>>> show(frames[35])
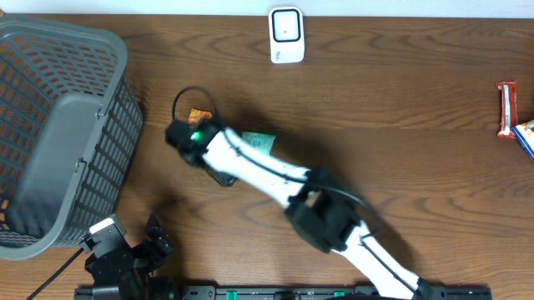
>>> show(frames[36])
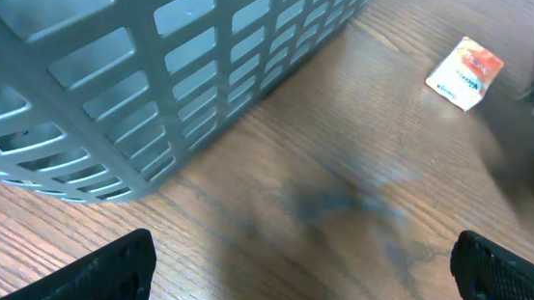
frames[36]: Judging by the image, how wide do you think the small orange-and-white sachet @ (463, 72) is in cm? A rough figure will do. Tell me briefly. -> Width-wise, the small orange-and-white sachet @ (463, 72) comes in at 5 centimetres.
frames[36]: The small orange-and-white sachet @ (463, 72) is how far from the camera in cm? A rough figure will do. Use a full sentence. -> Looking through the camera, the small orange-and-white sachet @ (463, 72) is about 32 centimetres away.
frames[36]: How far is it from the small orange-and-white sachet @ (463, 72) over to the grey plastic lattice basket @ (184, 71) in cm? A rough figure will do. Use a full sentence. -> distance from the small orange-and-white sachet @ (463, 72) to the grey plastic lattice basket @ (184, 71) is roughly 29 centimetres
